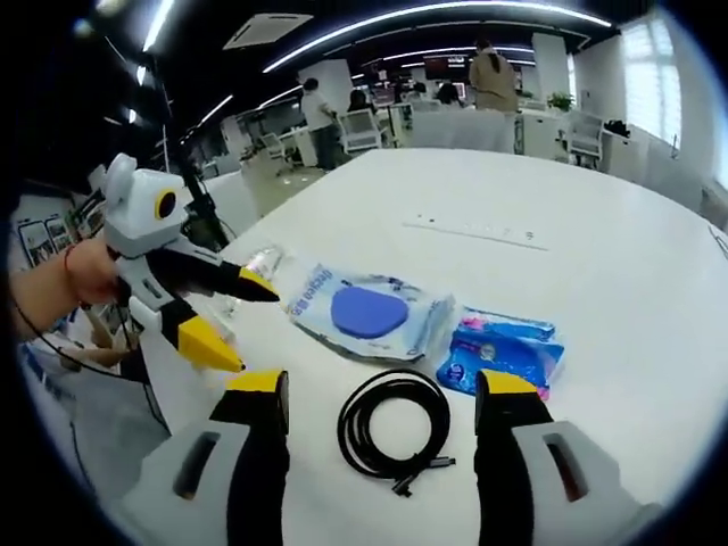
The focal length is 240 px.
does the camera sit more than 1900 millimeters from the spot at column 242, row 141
yes

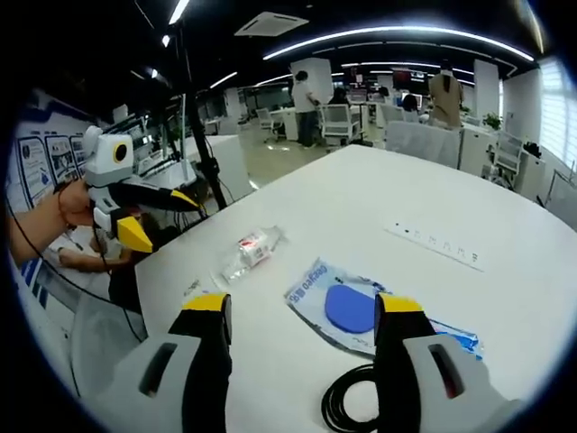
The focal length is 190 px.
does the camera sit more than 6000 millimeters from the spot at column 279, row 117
no

